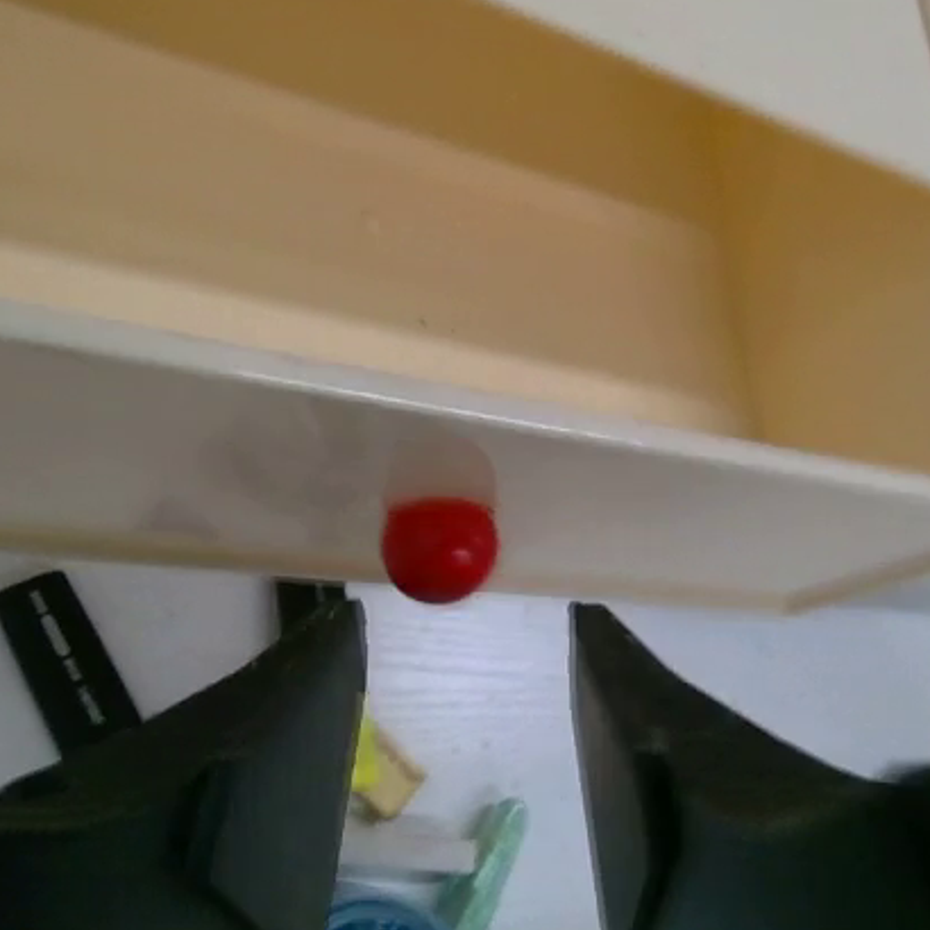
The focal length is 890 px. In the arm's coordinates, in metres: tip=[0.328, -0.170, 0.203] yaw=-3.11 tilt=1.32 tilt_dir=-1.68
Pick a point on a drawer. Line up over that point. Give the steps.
Drawer: at (187, 261)
Going straight down, the gripper lands at: (459, 619)
Gap right in the picture ~ -0.050 m
Gap up in the picture ~ 0.072 m
Picture right, in the arm's axes = (cos(yaw), sin(yaw)) = (cos(-3.11), sin(-3.11)) = (-1.000, -0.032)
Picture up, in the arm's axes = (-sin(yaw), cos(yaw)) = (0.032, -1.000)
Move = gap right * picture right + gap up * picture up = -0.050 * (-1.000, -0.032) + 0.072 * (0.032, -1.000) = (0.052, -0.070) m
Goal = tip + move = (0.328, -0.170) + (0.052, -0.070) = (0.380, -0.240) m
Length of the move = sqrt(0.052**2 + (-0.070)**2) = 0.087 m
Already lined up (within 0.02 m)? 0.087 >= 0.02, so no
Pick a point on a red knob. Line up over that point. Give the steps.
Red knob: at (438, 543)
Going straight down, the gripper lands at: (459, 619)
Gap right in the picture ~ -0.010 m
Gap up in the picture ~ 0.007 m
Picture right, in the arm's axes = (cos(yaw), sin(yaw)) = (cos(-3.11), sin(-3.11)) = (-1.000, -0.032)
Picture up, in the arm's axes = (-sin(yaw), cos(yaw)) = (0.032, -1.000)
Move = gap right * picture right + gap up * picture up = -0.010 * (-1.000, -0.032) + 0.007 * (0.032, -1.000) = (0.010, -0.007) m
Goal = tip + move = (0.328, -0.170) + (0.010, -0.007) = (0.338, -0.177) m
Length of the move = sqrt(0.010**2 + (-0.007)**2) = 0.012 m
Already lined up (within 0.02 m)? 0.012 < 0.02, so yes
